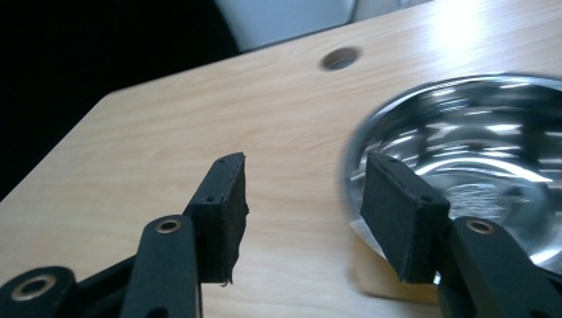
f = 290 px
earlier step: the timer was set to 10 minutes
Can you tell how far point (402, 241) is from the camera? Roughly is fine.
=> 8 cm
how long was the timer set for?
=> 10 minutes
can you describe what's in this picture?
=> two black gripper fingers are in front of a light wood table with a shiny metal bowl on the right.
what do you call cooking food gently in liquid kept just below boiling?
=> simmering
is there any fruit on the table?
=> no, none in view
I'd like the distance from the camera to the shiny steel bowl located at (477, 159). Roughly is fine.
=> 19 cm
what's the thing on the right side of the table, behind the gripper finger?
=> a shiny metal bowl
